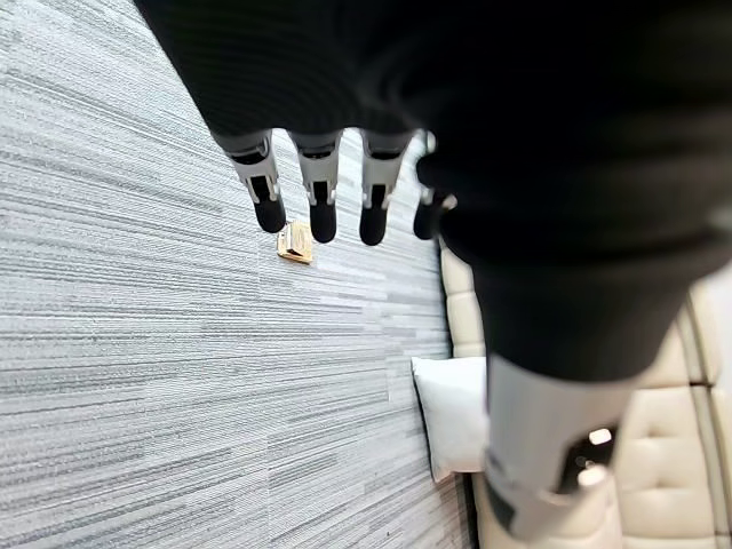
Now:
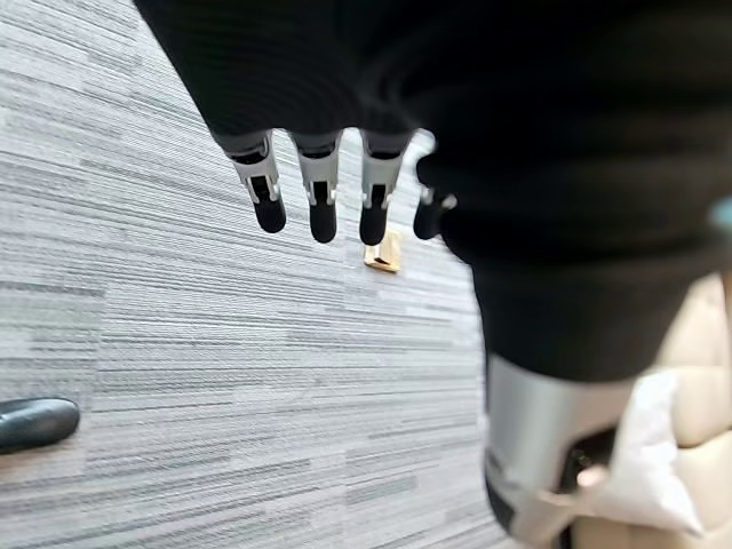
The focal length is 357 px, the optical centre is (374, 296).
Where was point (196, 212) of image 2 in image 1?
[90, 198]
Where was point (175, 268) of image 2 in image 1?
[68, 258]
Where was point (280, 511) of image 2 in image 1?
[202, 503]
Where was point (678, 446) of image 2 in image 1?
hidden
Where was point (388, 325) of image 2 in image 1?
[303, 313]
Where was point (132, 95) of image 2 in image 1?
[9, 72]
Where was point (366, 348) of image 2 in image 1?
[283, 336]
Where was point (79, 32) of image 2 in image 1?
out of view
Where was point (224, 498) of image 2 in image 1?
[140, 496]
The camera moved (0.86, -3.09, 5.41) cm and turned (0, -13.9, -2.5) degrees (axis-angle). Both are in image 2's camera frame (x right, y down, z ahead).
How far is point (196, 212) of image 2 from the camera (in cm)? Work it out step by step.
In image 1: (90, 198)
Lens distortion: small
Without the rotation = (90, 198) rotated by (0, 13.9, 2.5) degrees = (214, 203)
Shift in x = 214 − 196 = 18 px
Pixels from centre = 214 − 374 = -160 px
Depth = (focal length × move right − pixels from centre × move ahead) / shift = (357 × 0.86 − (-160) × 5.41) / 18 = (307.02 − (-865.6)) / 18 = 1172.62 / 18 = 65.1 cm
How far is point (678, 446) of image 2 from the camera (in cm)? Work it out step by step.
In image 1: hidden, so can't triangulate
Depth ≈ 100.0 cm
